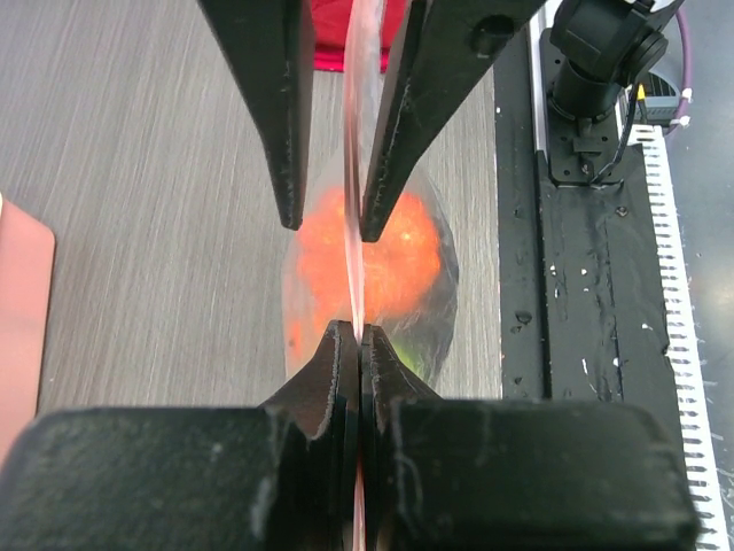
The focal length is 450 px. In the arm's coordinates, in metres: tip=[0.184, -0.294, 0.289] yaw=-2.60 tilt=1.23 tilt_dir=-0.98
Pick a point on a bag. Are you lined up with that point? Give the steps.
Bag: at (411, 269)
Where the gripper would land if it went straight down: (400, 403)
Error right in the image: about 0.017 m
Error up in the image: about 0.053 m
Image right, in the arm's axes = (cos(yaw), sin(yaw)) = (cos(-2.60), sin(-2.60)) = (-0.857, -0.516)
Image up, in the arm's axes = (-sin(yaw), cos(yaw)) = (0.516, -0.857)
Move = error right * image right + error up * image up = 0.017 * (-0.857, -0.516) + 0.053 * (0.516, -0.857) = (0.013, -0.054) m
New position = tip + move = (0.184, -0.294) + (0.013, -0.054) = (0.197, -0.348) m
Length of the move = sqrt(0.013^2 + (-0.054)^2) = 0.056 m
Lined up (within 0.02 m)? 0.056 >= 0.02, so no
